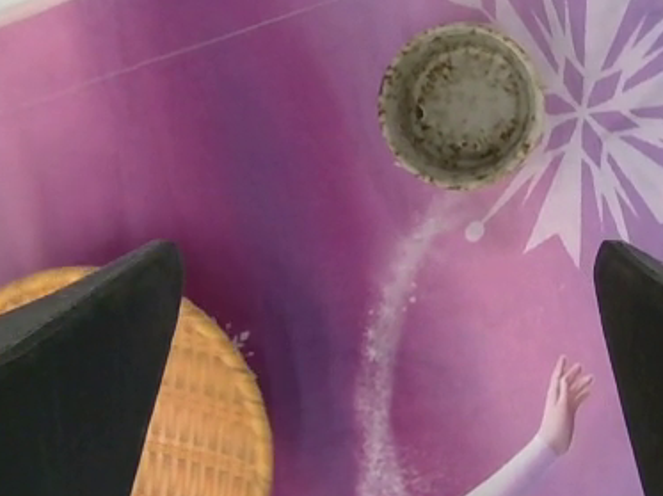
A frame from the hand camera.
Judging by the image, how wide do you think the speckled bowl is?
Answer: 2.8in
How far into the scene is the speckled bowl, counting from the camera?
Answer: 13.1in
